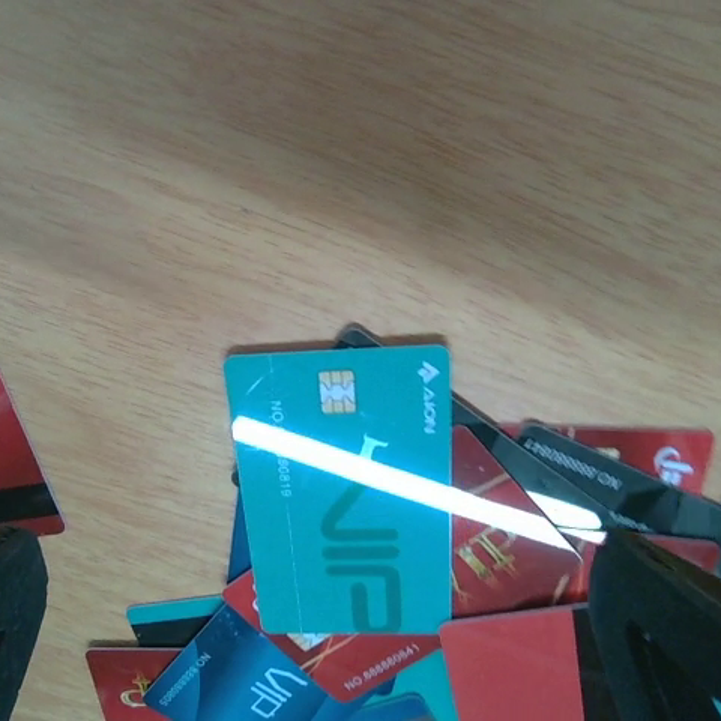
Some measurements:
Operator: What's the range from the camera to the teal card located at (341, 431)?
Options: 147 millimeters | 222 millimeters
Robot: 147 millimeters
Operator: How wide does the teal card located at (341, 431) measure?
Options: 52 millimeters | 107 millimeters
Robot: 52 millimeters
